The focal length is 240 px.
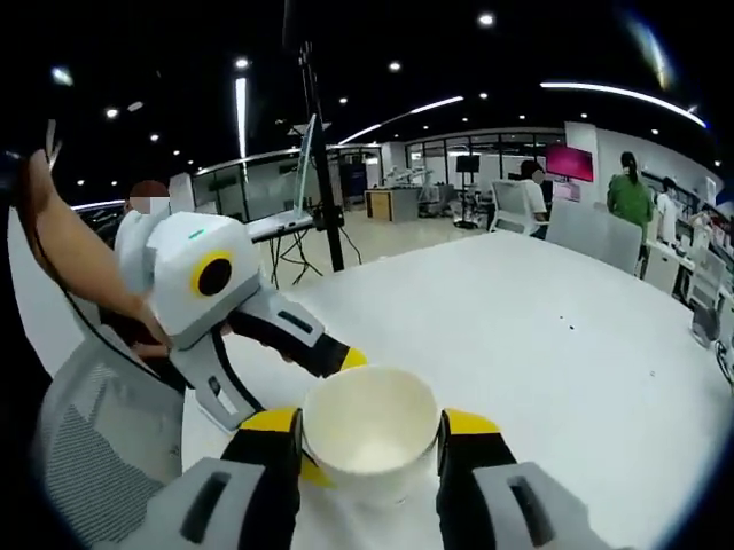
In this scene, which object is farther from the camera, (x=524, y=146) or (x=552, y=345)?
(x=524, y=146)

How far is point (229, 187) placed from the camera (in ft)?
17.05

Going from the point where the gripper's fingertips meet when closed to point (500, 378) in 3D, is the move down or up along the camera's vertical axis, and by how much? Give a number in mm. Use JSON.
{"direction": "down", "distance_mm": 49}

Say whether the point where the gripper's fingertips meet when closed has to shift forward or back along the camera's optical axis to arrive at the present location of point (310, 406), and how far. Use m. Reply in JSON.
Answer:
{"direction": "back", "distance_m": 0.023}

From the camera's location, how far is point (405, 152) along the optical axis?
18.366 feet

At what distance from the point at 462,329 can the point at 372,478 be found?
1.041 ft

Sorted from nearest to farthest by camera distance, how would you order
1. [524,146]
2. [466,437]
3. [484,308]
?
1. [466,437]
2. [484,308]
3. [524,146]

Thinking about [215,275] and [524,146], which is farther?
[524,146]

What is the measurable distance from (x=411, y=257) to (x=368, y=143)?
20.518ft

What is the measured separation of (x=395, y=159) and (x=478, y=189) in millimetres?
2309

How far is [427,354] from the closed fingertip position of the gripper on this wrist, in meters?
0.20

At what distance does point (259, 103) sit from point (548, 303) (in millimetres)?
4695

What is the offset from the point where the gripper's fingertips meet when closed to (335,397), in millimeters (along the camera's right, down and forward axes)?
(-27, -6, -17)

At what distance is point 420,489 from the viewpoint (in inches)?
6.10

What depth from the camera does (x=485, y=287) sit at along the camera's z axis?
48.0cm

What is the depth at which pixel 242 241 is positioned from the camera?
0.12 meters

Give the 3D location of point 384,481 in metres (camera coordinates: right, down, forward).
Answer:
(0.007, 0.081, 0.082)

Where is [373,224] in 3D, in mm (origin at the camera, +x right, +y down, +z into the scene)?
(109, -1594, 5195)

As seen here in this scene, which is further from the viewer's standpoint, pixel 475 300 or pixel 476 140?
pixel 476 140

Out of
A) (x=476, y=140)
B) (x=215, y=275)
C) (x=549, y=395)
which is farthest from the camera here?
(x=476, y=140)

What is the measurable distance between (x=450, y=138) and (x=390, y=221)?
9.714 feet

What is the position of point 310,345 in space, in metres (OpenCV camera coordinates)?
(-0.040, 0.034, 0.159)

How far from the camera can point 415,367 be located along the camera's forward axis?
29.9 cm

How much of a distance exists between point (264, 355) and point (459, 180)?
6203 millimetres

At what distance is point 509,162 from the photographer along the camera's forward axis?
170.35 inches

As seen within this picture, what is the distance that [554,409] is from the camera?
194 mm

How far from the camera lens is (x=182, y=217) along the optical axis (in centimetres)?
10.5
